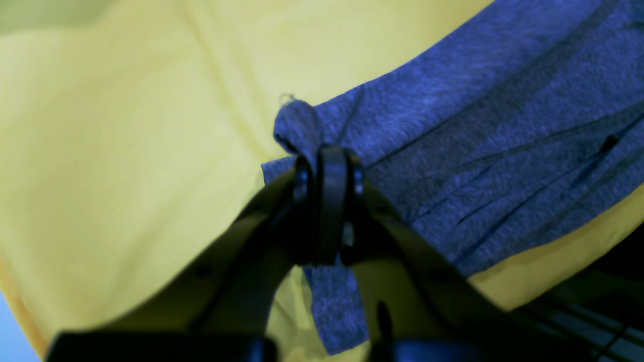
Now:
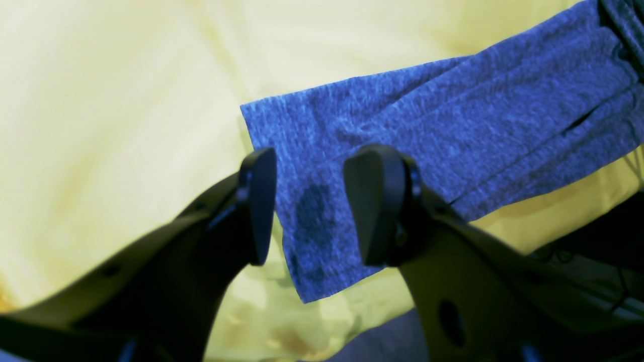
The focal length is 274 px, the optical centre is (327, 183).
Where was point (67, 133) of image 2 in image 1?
[125, 218]
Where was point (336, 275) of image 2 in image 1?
[358, 330]
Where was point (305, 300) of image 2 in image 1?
[330, 353]
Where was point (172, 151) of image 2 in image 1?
[212, 227]
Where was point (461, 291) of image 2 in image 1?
on the gripper
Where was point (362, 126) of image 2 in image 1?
hidden
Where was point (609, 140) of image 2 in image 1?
[602, 190]
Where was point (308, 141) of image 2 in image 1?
hidden
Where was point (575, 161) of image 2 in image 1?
[571, 213]
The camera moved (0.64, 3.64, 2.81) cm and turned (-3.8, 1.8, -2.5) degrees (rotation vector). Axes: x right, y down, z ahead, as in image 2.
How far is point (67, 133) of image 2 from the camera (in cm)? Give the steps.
Same point in image 1: (125, 218)
Lens distortion: small
Corrected for the turn = (125, 218) rotated by (3.8, -1.8, 2.5) degrees = (112, 191)
Disparity in y = 191 - 133 = 58 px
Pixels from centre = 191 - 183 = 8 px
Depth = (focal length * move down - pixels from centre * move ahead) / disparity = (274 * 3.64 - 8 * 2.81) / 58 = (997.36 - 22.48) / 58 = 974.88 / 58 = 16.8 cm
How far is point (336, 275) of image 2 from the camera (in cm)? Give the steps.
Same point in image 1: (358, 330)
Lens distortion: small
Corrected for the turn = (358, 330) rotated by (3.8, -1.8, 2.5) degrees = (343, 308)
Disparity in y = 308 - 275 = 33 px
Pixels from centre = 308 - 183 = 125 px
Depth = (focal length * move down - pixels from centre * move ahead) / disparity = (274 * 3.64 - 125 * 2.81) / 33 = (997.36 - 351.25) / 33 = 646.11 / 33 = 19.6 cm
